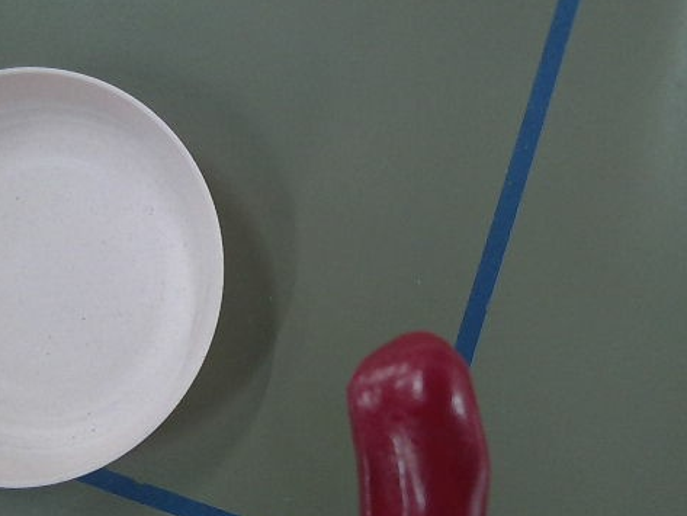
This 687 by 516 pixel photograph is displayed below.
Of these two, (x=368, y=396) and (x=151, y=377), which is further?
(x=151, y=377)

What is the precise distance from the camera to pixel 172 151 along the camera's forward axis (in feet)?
1.077

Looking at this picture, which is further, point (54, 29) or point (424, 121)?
point (54, 29)

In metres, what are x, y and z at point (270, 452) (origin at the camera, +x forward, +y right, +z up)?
(0.330, -0.036, -0.096)

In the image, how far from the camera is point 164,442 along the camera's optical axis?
13.27 inches

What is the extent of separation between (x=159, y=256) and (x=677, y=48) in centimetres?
27.5

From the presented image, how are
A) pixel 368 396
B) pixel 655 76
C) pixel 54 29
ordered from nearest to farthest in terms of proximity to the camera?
pixel 368 396 < pixel 655 76 < pixel 54 29

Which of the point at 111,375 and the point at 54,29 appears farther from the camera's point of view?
the point at 54,29

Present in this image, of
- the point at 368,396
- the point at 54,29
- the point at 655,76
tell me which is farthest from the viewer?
the point at 54,29

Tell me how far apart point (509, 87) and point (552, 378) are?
14.4 centimetres

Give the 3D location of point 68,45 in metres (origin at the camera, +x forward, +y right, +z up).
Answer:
(0.366, -0.146, 0.113)

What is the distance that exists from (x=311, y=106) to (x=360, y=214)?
0.061 meters

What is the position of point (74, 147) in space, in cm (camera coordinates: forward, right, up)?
(34.8, -13.6, 5.6)

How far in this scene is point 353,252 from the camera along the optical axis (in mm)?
336

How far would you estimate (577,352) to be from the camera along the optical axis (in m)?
0.318

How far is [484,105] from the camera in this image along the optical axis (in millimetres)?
336

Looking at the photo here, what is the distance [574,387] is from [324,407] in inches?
4.75

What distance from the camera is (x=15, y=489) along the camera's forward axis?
1.130ft

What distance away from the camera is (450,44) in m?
0.341

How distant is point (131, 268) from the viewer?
0.342m

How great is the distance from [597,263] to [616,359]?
0.153 ft

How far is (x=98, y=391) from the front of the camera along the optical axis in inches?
13.24

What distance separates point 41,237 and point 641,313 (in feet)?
0.982
